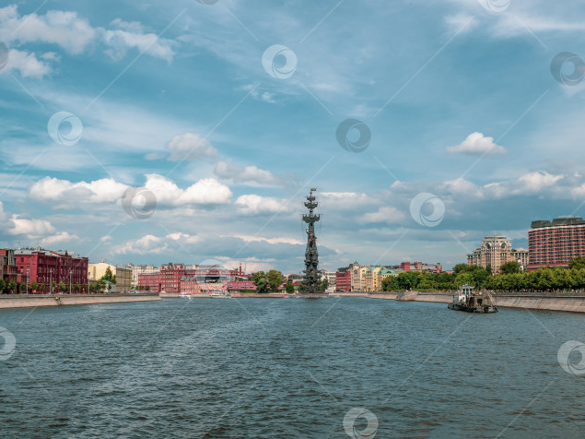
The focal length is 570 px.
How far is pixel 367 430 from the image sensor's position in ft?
74.5

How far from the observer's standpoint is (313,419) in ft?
79.9

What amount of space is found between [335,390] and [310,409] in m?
4.70

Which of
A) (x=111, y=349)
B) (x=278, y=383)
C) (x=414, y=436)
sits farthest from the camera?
(x=111, y=349)

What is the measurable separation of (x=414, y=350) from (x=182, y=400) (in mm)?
26566

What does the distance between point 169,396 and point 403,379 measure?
1400cm

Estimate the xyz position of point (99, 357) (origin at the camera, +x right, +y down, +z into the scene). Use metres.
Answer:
(-14.71, 10.55, 42.80)

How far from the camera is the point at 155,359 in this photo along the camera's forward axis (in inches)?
1666

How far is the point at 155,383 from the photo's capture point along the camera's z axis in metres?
32.3

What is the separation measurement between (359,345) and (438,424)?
3008 centimetres

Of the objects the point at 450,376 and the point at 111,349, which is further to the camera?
the point at 111,349

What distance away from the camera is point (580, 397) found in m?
28.7

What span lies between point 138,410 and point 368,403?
10.8 m

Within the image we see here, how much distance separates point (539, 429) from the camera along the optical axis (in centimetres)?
2283

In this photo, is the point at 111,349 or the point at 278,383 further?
the point at 111,349

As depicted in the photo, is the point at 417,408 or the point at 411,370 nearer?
the point at 417,408

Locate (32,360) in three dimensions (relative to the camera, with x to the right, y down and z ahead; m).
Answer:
(-18.81, 10.20, 40.32)

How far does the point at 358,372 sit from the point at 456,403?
33.0ft

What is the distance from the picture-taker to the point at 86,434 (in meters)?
21.3

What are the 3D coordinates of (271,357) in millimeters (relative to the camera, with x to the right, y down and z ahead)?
(-1662, 10726, 44152)

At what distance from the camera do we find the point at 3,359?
40220 millimetres

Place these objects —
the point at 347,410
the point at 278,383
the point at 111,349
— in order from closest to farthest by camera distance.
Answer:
1. the point at 347,410
2. the point at 278,383
3. the point at 111,349

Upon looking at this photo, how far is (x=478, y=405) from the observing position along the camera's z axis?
27.1m
